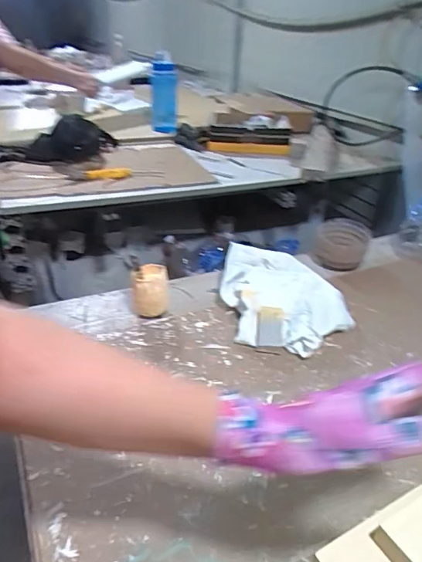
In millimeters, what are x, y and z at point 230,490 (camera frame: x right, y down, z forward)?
(20, 213, 441)

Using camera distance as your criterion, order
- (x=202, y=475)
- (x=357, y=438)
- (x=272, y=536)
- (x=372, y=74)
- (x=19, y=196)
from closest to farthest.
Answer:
(x=357, y=438) < (x=272, y=536) < (x=202, y=475) < (x=19, y=196) < (x=372, y=74)

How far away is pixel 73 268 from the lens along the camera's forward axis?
68.01 inches

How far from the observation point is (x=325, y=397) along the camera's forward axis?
0.979 feet

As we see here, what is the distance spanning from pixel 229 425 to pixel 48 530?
0.23 metres

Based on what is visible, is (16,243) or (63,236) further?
(63,236)

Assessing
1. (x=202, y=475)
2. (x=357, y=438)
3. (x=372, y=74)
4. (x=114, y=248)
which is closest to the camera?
(x=357, y=438)

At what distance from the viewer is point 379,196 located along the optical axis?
69.26 inches

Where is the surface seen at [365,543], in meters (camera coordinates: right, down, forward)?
(0.093, 0.158, 0.261)

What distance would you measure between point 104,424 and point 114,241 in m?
1.53

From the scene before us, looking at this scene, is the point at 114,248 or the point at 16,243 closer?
the point at 16,243

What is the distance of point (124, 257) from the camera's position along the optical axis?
69.28 inches

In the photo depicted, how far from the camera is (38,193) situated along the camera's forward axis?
1.27 meters

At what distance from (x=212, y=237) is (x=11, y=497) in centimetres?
118.4

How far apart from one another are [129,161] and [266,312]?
43.87 inches

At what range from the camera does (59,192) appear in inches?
50.72

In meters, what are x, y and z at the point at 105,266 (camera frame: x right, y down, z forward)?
(-0.427, -0.058, 1.761)

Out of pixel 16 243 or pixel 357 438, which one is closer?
pixel 357 438

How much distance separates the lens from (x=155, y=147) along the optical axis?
1.81m

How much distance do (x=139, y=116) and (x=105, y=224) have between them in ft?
3.42

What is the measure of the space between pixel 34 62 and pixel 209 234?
37.21 inches

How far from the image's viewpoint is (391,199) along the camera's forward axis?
1750 millimetres

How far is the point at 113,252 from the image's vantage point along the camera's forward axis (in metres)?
1.74
